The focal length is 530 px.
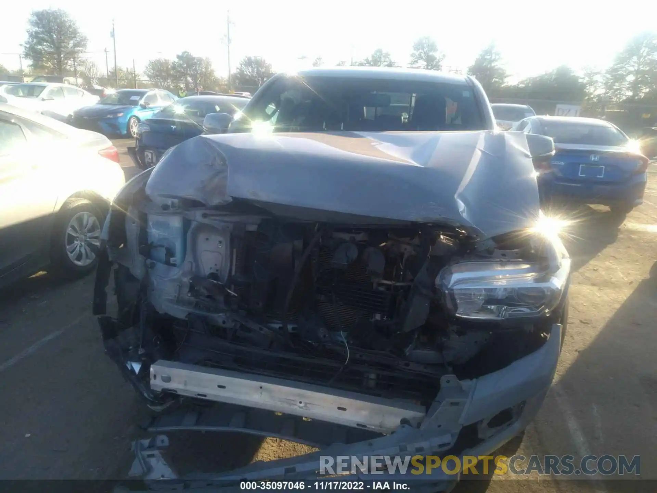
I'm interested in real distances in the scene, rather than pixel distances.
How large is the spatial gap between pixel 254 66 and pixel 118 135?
116 ft

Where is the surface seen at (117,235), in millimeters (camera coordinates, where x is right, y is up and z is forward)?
(-1063, 56, 2645)

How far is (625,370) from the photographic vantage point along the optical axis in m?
3.85

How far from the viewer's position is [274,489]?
202 centimetres

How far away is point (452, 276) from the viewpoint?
2.12 meters

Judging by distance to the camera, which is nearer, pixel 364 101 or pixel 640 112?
pixel 364 101

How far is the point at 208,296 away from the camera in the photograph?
2.49 metres

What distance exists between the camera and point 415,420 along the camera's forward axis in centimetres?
201

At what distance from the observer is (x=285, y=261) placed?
235cm

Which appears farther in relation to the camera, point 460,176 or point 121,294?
point 121,294

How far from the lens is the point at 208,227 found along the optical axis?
8.20 feet

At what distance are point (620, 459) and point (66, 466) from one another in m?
2.96

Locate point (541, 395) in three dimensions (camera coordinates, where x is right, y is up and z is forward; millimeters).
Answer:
(879, -614, 2164)

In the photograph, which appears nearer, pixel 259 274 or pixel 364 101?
pixel 259 274

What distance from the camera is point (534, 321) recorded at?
215 centimetres

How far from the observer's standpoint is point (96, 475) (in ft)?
8.63

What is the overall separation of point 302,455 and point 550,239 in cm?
141

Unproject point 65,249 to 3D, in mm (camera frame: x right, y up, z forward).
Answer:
(-2339, -29, 4676)

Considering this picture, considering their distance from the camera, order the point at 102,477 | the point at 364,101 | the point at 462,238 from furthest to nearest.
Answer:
the point at 364,101 → the point at 102,477 → the point at 462,238

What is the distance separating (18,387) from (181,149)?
79.3 inches

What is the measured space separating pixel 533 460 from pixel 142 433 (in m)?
2.17

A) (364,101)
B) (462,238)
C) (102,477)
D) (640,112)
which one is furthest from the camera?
(640,112)

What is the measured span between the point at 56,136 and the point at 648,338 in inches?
216
